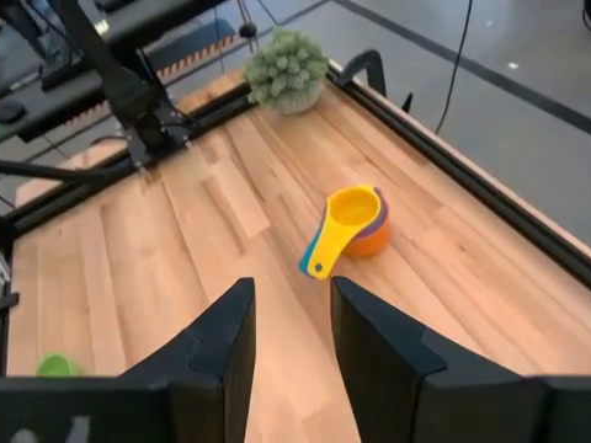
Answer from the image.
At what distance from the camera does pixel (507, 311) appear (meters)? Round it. 0.46 m or so.
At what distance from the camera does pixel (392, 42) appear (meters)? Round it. 2.44 m or so.
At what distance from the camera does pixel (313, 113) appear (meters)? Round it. 0.76 m or so.
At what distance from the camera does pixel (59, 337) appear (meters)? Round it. 0.58 m or so.
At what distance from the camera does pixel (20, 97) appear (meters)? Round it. 1.01 m or so.
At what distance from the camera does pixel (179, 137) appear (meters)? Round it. 0.78 m or so.
